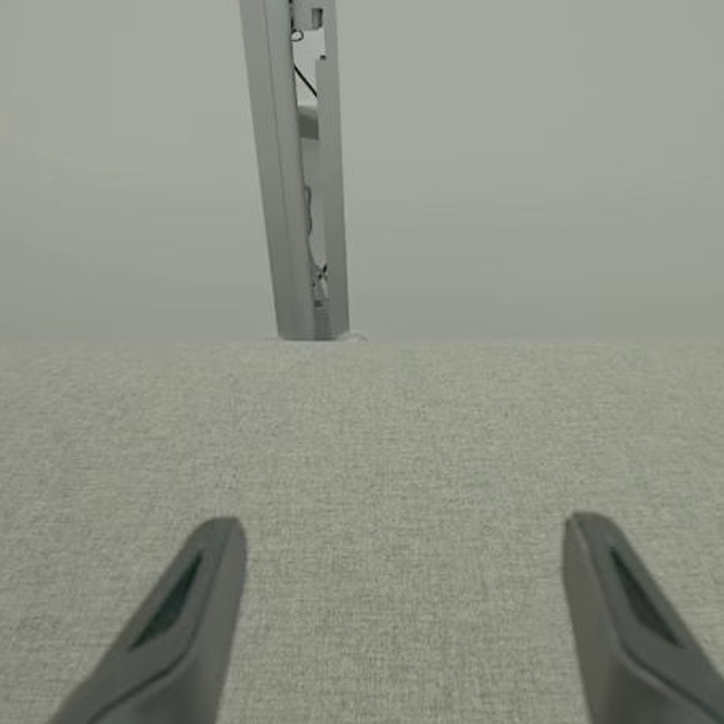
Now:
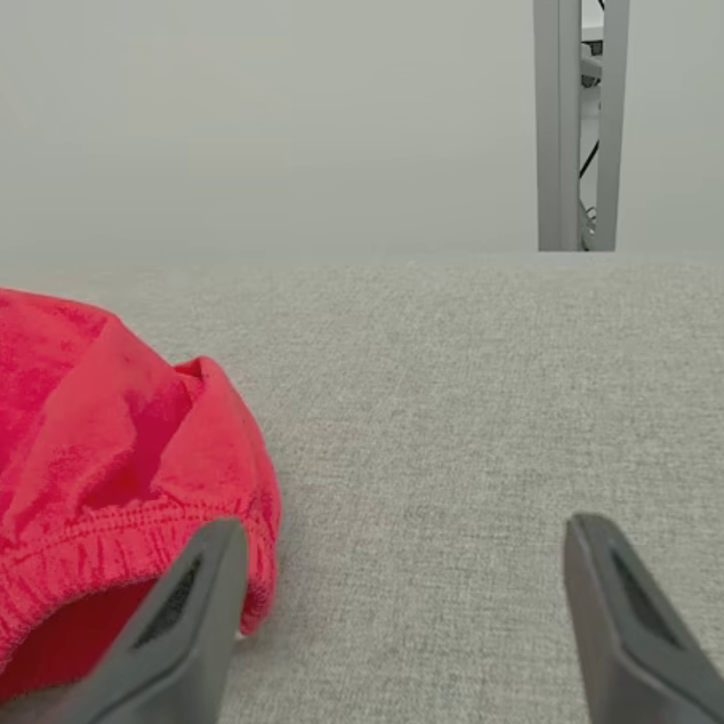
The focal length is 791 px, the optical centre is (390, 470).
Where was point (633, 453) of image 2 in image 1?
[254, 550]
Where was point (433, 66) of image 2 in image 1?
[160, 153]
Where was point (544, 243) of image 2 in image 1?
[282, 321]
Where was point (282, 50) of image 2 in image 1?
[4, 128]
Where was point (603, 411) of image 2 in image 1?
[237, 509]
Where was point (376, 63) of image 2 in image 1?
[103, 146]
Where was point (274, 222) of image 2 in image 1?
[6, 297]
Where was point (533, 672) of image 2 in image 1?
out of view
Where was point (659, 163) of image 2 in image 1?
[380, 251]
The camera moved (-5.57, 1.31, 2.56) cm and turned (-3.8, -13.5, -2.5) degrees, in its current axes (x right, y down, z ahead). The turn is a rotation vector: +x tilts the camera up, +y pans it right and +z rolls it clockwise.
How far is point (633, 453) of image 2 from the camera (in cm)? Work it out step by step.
In image 1: (254, 550)
Lens distortion: small
With the camera's turn undone = (254, 550) rotated by (3.8, 13.5, 2.5) degrees = (440, 495)
Parallax in x = 440 - 633 = -193 px
Pixels from centre = 440 - 390 = 50 px
Depth = (focal length × move right - pixels from centre × move ahead) / parallax = (791 × (-5.57) - 50 × 2.56) / (-193) = (-4405.87 - 128) / (-193) = -4533.87 / (-193) = 23.5 cm
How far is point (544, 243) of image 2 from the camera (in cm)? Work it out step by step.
In image 1: (282, 321)
Lens distortion: small
With the camera's turn undone = (282, 321) rotated by (3.8, 13.5, 2.5) degrees = (477, 266)
Parallax in x = 477 - 544 = -67 px
Pixels from centre = 477 - 390 = 87 px
Depth = (focal length × move right - pixels from centre × move ahead) / parallax = (791 × (-5.57) - 87 × 2.56) / (-67) = (-4405.87 - 222.72) / (-67) = -4628.59 / (-67) = 69.1 cm
